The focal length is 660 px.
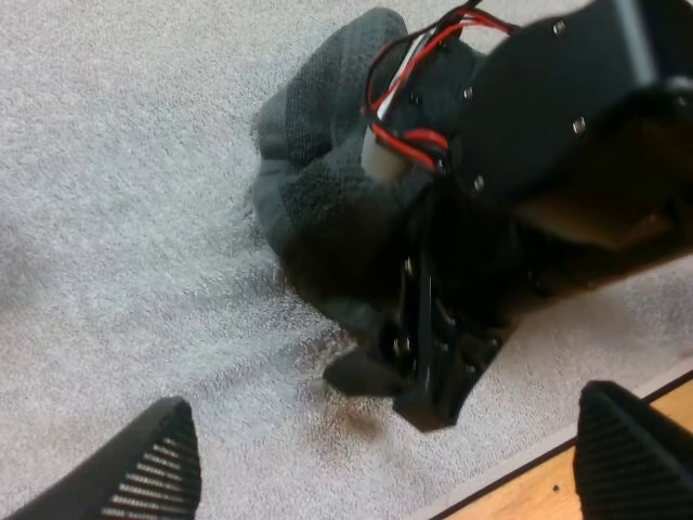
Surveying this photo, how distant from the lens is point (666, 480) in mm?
76

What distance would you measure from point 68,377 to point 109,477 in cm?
25.6

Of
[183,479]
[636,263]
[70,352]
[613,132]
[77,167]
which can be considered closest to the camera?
[183,479]

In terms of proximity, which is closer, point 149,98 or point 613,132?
point 613,132

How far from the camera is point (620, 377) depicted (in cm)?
42.8

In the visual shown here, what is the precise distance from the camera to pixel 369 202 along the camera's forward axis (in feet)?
0.896

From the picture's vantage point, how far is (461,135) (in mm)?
207

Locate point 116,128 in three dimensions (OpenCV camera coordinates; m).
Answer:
(-0.136, -0.080, 0.370)

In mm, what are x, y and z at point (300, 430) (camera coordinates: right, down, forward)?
(-31, 81, 337)

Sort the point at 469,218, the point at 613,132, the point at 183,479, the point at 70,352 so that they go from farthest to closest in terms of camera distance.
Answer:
the point at 70,352
the point at 469,218
the point at 613,132
the point at 183,479

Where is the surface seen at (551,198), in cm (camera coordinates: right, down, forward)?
(5.2, -2.0, 18.2)

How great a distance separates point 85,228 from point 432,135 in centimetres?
19.9

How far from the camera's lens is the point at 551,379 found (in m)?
0.407

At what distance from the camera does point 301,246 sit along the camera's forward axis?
31.9cm

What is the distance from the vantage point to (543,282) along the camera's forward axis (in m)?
0.239

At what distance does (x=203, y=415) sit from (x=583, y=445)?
10.00 inches

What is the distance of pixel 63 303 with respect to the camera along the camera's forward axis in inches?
12.63

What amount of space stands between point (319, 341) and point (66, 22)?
23.8 centimetres

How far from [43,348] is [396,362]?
169mm

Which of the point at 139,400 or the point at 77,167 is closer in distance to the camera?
the point at 139,400

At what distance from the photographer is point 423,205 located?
0.259 meters

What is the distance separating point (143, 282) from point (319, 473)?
0.434 feet

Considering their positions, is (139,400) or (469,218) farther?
(139,400)
